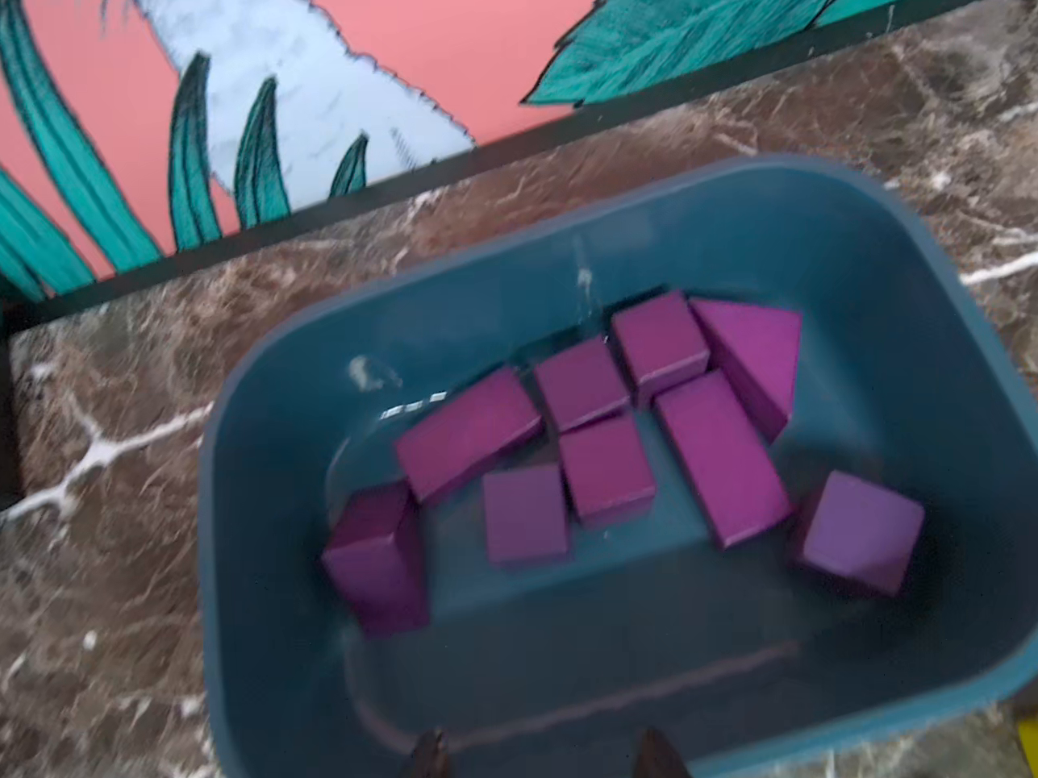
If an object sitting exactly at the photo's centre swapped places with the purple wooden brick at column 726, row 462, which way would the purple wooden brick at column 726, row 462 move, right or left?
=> Left
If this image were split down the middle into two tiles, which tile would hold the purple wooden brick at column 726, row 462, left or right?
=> Right
